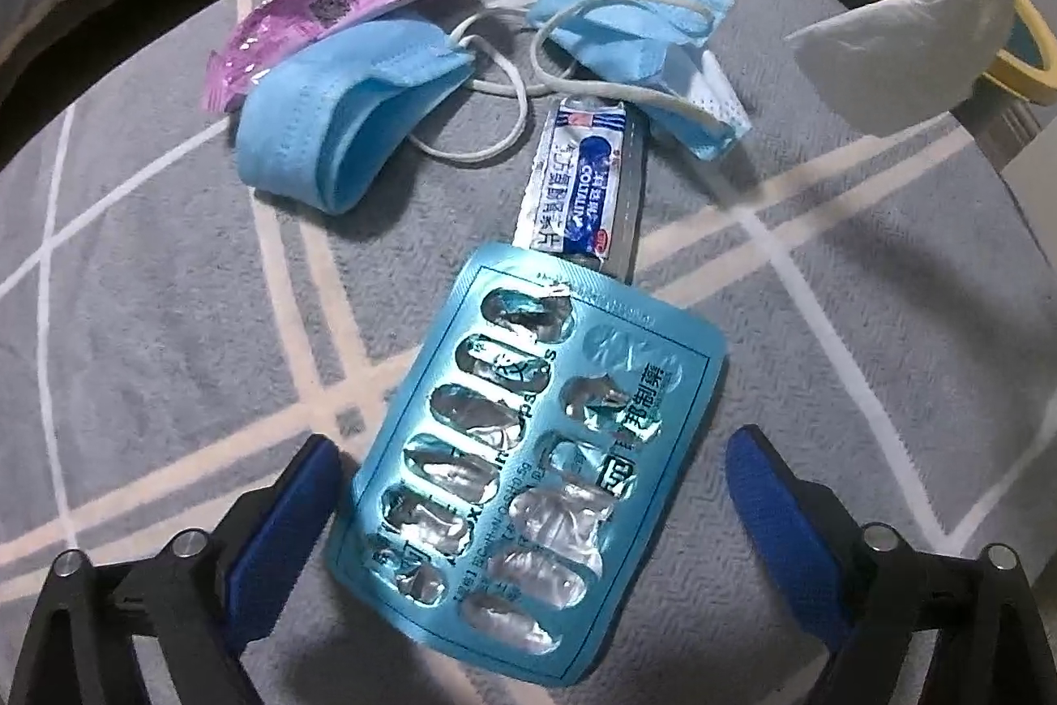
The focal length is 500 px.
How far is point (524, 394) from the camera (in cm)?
11.2
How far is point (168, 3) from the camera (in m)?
0.558
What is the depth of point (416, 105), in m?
0.143
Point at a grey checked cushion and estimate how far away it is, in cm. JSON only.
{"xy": [128, 283], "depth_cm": 13.4}
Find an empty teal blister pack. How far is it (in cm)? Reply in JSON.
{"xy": [525, 479], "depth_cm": 10.6}
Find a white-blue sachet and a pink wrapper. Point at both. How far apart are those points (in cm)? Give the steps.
White-blue sachet: at (582, 178), depth ~ 13.3 cm
Pink wrapper: at (340, 0), depth ~ 15.1 cm
Offset across the image ~ 11.5 cm
Depth offset = 15.1 - 13.3 = 1.8 cm
Total distance = sqrt(offset across the image**2 + depth offset**2) = sqrt(11.5**2 + 1.8**2) = 11.6 cm
